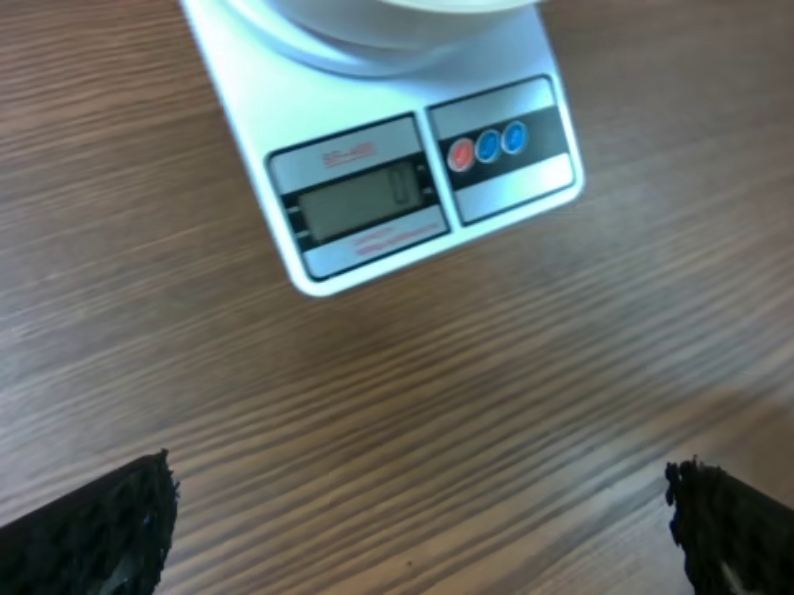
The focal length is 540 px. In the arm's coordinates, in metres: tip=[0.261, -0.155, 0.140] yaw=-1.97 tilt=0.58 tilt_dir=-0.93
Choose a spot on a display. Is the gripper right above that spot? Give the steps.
Display: pixel (374, 197)
Where the gripper would land: (325, 386)
Error right in the picture ≈ 0.016 m
Error up in the picture ≈ 0.082 m
Picture right, in the arm's axes = (cos(yaw), sin(yaw)) = (cos(-1.97), sin(-1.97)) = (-0.389, -0.921)
Picture up, in the arm's axes = (-sin(yaw), cos(yaw)) = (0.921, -0.389)
Move = error right × picture right + error up × picture up = 0.016 × (-0.389, -0.921) + 0.082 × (0.921, -0.389) = (0.069, -0.047) m
Target = tip + move = (0.261, -0.155) + (0.069, -0.047) = (0.330, -0.202) m
Length of the move = √(0.069² + (-0.047)²) = 0.083 m
Lined up (within 0.02 m)? 0.083 ≥ 0.02, so no
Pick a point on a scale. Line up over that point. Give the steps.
Scale: pixel (411, 147)
Where the gripper would land: (325, 386)
Error right in the picture ≈ 0.032 m
Error up in the picture ≈ 0.105 m
Picture right, in the arm's axes = (cos(yaw), sin(yaw)) = (cos(-1.97), sin(-1.97)) = (-0.389, -0.921)
Picture up, in the arm's axes = (-sin(yaw), cos(yaw)) = (0.921, -0.389)
Move = error right × picture right + error up × picture up = 0.032 × (-0.389, -0.921) + 0.105 × (0.921, -0.389) = (0.084, -0.070) m
Target = tip + move = (0.261, -0.155) + (0.084, -0.070) = (0.345, -0.225) m
Length of the move = √(0.084² + (-0.070)²) = 0.109 m
Lined up before the move (within 0.02 m)? 0.109 ≥ 0.02, so no
